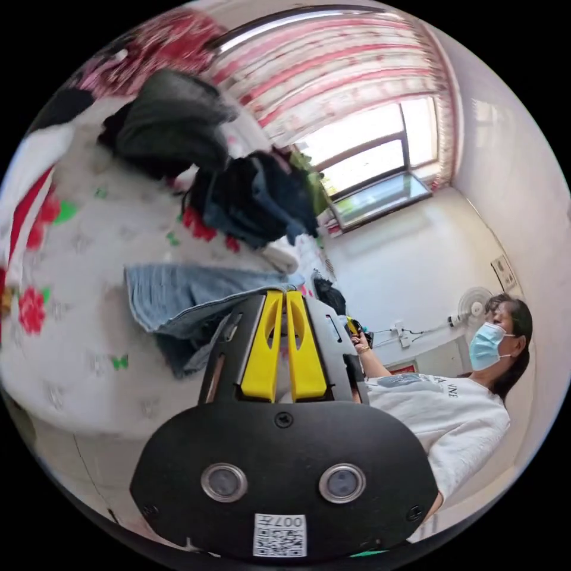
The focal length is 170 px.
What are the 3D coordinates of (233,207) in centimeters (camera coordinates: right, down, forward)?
(-19.8, -29.4, 53.7)

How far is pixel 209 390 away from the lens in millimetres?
59

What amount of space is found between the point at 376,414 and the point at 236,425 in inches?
1.93

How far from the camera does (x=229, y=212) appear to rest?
1.779ft

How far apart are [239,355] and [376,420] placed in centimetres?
6.4

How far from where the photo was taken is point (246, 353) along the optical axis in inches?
2.93

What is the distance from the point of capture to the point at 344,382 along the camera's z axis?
0.207ft

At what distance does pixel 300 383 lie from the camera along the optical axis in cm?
6.4

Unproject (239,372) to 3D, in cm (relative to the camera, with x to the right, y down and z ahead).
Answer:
(-2.2, 3.6, 6.6)

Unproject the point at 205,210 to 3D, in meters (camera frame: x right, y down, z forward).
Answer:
(-0.304, -0.292, 0.526)

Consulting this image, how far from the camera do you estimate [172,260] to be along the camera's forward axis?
432 mm

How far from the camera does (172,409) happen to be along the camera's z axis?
23.8cm

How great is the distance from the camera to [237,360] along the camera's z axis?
71 mm

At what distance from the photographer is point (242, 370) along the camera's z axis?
0.220ft
